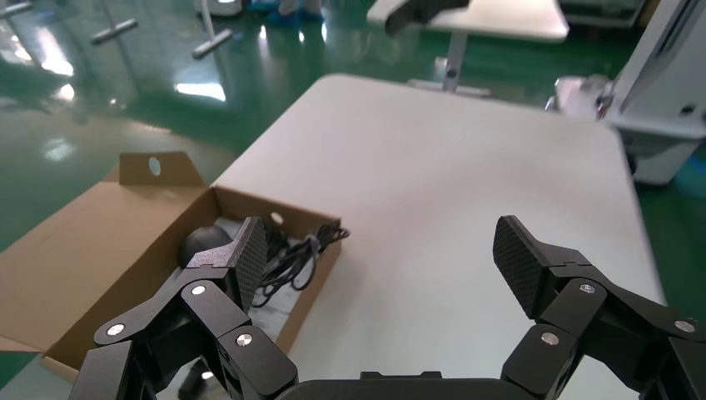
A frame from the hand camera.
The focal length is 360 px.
Question: Order the spot at (x=588, y=278) and the spot at (x=211, y=111) by distance to the camera: which is closest? Answer in JSON.
Answer: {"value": "spot at (x=588, y=278)"}

Question: I need to know which of the spot at (x=449, y=384) and the spot at (x=393, y=354) is farther from the camera. Answer in JSON.
Answer: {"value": "spot at (x=393, y=354)"}

Question: Depth estimate for the spot at (x=422, y=263), please. In centimetres, please. Answer in JSON.
Answer: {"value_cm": 44.5}

Question: Depth to the spot at (x=235, y=72), please. In centimetres, please. Answer in JSON.
Answer: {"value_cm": 270.2}

Question: How much distance separates the camera from the spot at (x=594, y=50)? In centimetres, please. Answer in JSON.
Answer: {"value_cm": 300.0}

